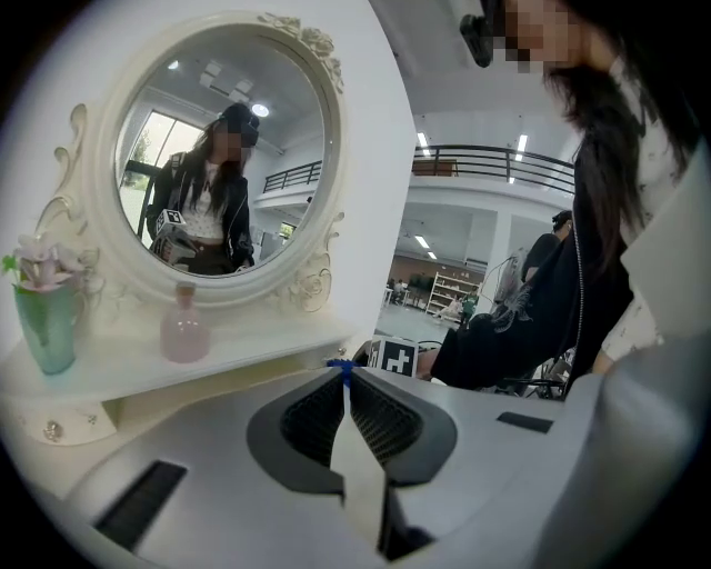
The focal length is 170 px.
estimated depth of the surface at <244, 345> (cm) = 26
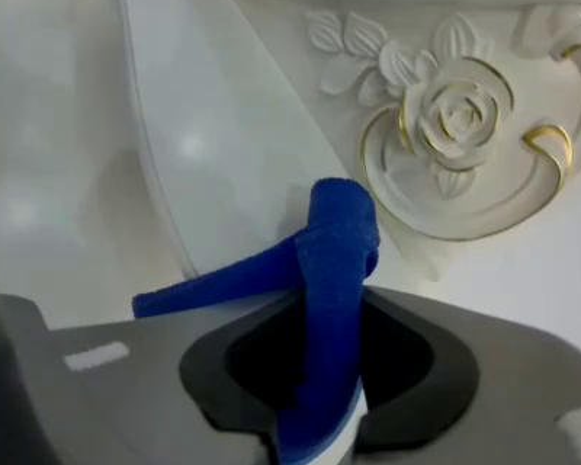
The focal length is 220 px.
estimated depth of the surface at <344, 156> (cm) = 16
